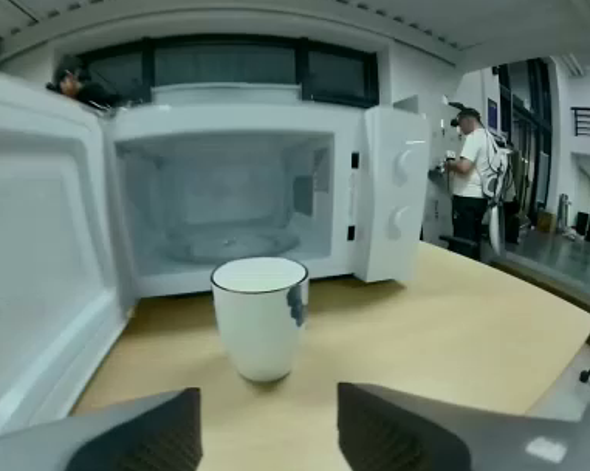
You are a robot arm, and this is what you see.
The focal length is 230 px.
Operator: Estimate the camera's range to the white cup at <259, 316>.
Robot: 173 mm
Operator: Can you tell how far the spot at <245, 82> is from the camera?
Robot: 2348 mm
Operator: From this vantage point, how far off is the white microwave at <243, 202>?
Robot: 570 mm
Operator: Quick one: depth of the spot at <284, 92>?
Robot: 2467 mm
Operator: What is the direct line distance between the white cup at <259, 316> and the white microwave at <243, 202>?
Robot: 434 mm
